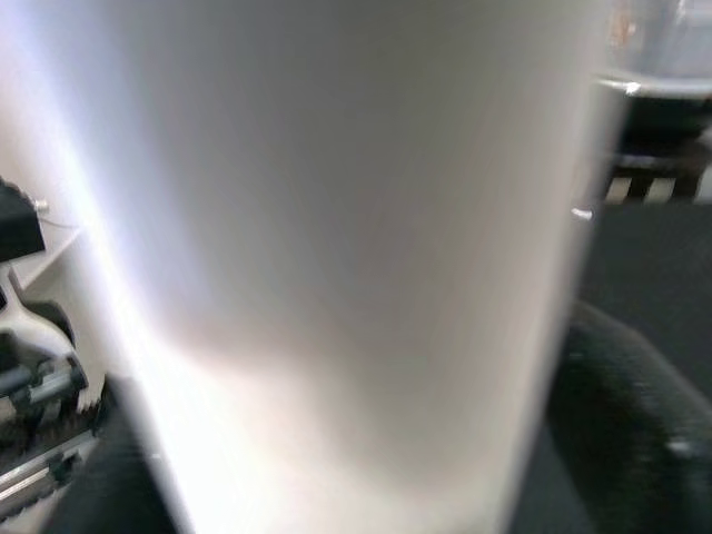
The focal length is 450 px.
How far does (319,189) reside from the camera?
0.134ft

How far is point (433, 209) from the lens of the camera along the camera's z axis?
4.3cm

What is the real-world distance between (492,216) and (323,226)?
0.056 ft

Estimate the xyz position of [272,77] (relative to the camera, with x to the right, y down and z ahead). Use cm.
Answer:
(-0.7, -1.5, 3.6)

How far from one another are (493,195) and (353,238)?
0.014 metres

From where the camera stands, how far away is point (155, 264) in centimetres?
4.4

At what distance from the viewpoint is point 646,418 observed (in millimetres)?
55

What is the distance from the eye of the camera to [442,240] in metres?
0.047

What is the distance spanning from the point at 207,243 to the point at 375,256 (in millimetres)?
16

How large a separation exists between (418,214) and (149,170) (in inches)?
0.97

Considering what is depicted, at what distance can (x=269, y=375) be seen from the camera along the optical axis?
0.051 meters

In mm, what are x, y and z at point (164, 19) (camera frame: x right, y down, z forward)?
(-15, -19, 33)

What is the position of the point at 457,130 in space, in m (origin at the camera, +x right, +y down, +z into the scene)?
(0.009, -0.012, 0.039)

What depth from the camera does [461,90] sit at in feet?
0.122

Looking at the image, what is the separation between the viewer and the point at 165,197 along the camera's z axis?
0.040 metres

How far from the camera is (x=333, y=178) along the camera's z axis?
0.041 m
